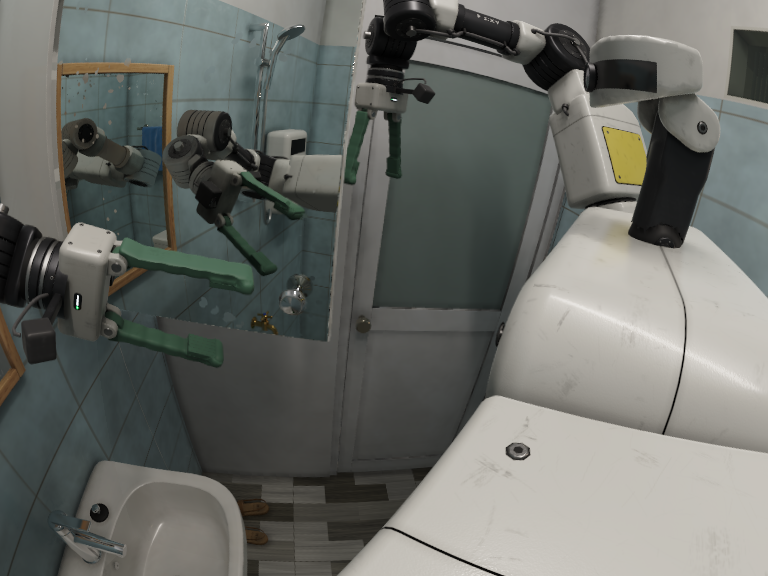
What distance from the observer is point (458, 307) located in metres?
1.289

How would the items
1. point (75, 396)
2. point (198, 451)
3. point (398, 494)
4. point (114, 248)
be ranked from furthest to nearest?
point (398, 494)
point (198, 451)
point (75, 396)
point (114, 248)

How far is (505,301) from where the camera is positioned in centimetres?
129.7

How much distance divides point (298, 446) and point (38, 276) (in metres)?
1.459

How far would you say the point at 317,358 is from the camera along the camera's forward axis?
4.131 ft

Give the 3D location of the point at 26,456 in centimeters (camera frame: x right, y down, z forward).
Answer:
(-63.7, 30.0, 38.1)

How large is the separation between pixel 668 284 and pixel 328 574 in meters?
1.596

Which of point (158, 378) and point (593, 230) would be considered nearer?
point (593, 230)

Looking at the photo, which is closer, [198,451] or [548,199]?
[548,199]

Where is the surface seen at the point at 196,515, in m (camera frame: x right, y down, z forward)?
(-0.445, 0.540, 0.678)

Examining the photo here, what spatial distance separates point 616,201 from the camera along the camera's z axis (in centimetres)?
47.3

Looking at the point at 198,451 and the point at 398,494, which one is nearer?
the point at 198,451

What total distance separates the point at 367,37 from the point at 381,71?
0.225 ft

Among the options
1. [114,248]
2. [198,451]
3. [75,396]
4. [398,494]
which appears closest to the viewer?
[114,248]

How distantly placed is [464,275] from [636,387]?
1.128m

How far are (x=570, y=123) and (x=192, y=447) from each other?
69.43 inches

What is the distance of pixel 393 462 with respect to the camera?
5.471 ft

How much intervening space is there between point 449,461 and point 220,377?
133.6 centimetres

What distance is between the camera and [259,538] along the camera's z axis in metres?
1.211

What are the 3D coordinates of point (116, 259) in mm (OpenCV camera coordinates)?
(-214, -23, 240)

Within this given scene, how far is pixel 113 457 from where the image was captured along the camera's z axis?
71.0 cm

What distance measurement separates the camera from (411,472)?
67.37 inches

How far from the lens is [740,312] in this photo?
0.117m
